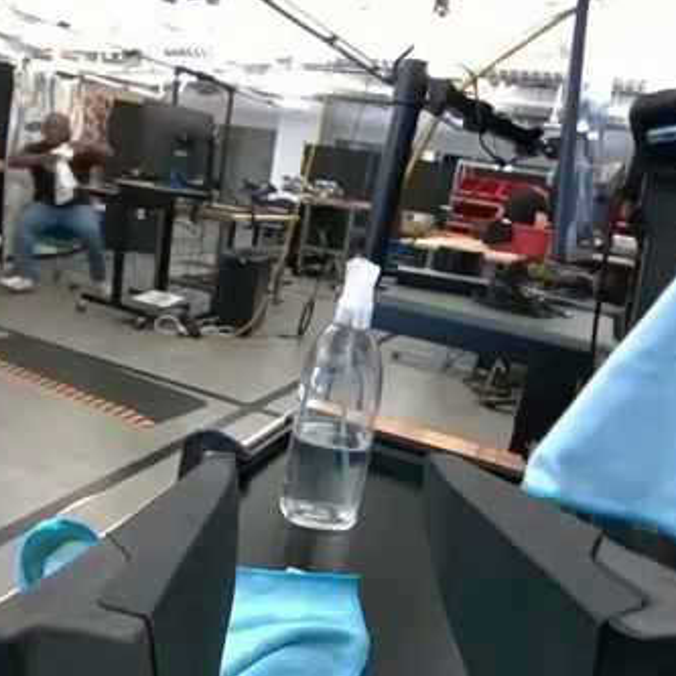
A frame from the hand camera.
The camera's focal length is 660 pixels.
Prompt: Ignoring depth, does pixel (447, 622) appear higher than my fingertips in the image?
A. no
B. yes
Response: A. no

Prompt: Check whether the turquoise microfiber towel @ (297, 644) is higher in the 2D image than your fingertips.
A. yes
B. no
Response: B. no

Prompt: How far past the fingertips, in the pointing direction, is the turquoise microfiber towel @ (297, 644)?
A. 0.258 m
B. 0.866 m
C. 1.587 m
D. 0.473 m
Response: A. 0.258 m

